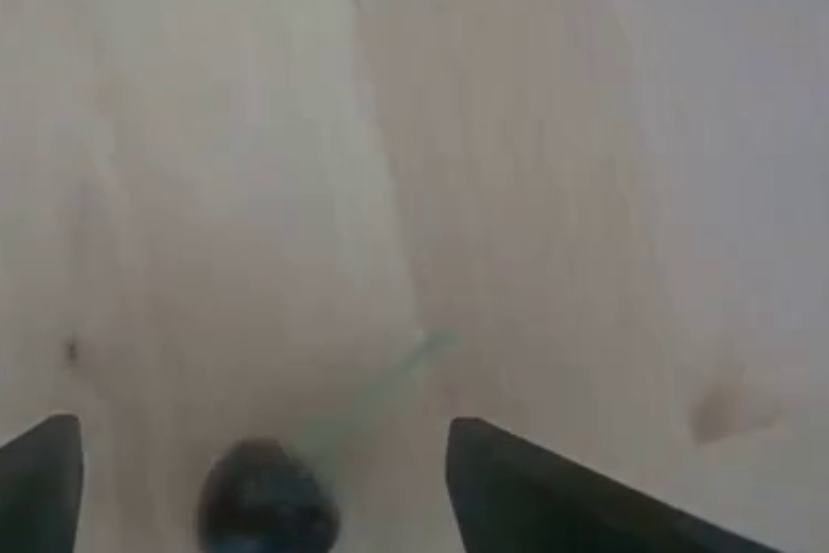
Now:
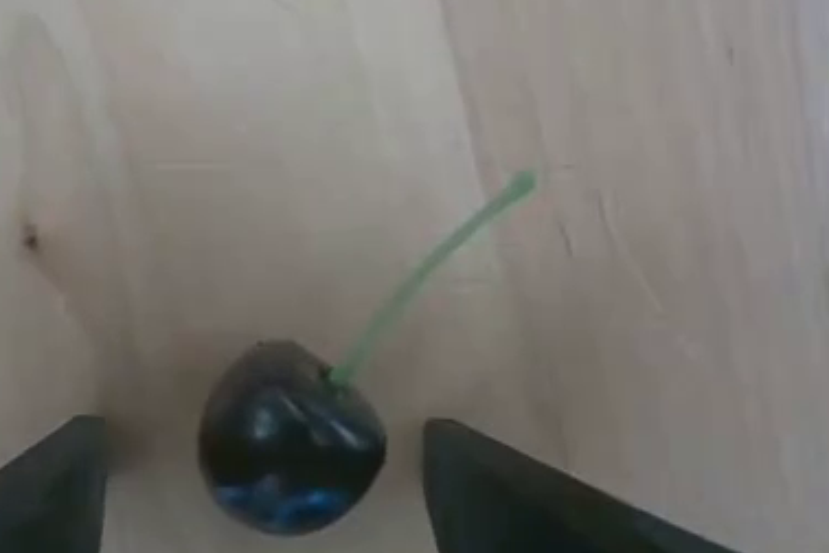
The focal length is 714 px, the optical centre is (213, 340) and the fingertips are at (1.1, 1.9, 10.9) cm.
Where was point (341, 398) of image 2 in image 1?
[308, 487]
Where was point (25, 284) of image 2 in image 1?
[65, 386]
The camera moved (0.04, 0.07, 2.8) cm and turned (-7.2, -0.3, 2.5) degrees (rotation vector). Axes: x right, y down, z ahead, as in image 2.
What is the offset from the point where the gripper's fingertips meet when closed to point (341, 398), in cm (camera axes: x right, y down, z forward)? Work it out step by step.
Same point in image 1: (308, 487)
Lens distortion: small
Without the rotation = (308, 487) rotated by (7.2, 0.3, -2.5) degrees = (314, 391)
Parallax in x = 314 - 341 = -27 px
Pixels from centre = 314 - 213 = 101 px
Depth = (focal length * move right - pixels from centre * move ahead) / parallax = (714 * 0.04 - 101 * 2.8) / (-27) = (28.56 - 282.8) / (-27) = -254.24 / (-27) = 9.4 cm
Right of the camera = (x - centre x) * depth / focal length = (341 - 213) * 9.4 / 714 = 1.7 cm
Down from the camera = (y - centre y) * depth / focal length = (398 - 340) * 9.4 / 714 = 0.8 cm
Offset = (right, down, depth) - fingertips = (1.7, 0.8, 9.4) - (1.1, 1.9, 10.9) = (0.6, -1.1, -1.5) cm
Is that point where the fingertips would close? maybe
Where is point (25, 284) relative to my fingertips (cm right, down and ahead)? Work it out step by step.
Same point in image 1: (65, 386)
Lens distortion: small
Without the rotation = (65, 386) rotated by (7.2, 0.3, -2.5) degrees = (69, 303)
Parallax in x = 69 - 25 = 44 px
Pixels from centre = 69 - 213 = -144 px
Depth = (focal length * move right - pixels from centre * move ahead) / parallax = (714 * 0.04 - (-144) * 2.8) / 44 = (28.56 - (-403.2)) / 44 = 431.76 / 44 = 9.8 cm
Right of the camera = (x - centre x) * depth / focal length = (25 - 213) * 9.8 / 714 = -2.6 cm
Down from the camera = (y - centre y) * depth / focal length = (284 - 340) * 9.8 / 714 = -0.8 cm
Offset = (right, down, depth) - fingertips = (-2.6, -0.8, 9.8) - (1.1, 1.9, 10.9) = (-3.7, -2.7, -1.1) cm
Is that point where the fingertips would close? no
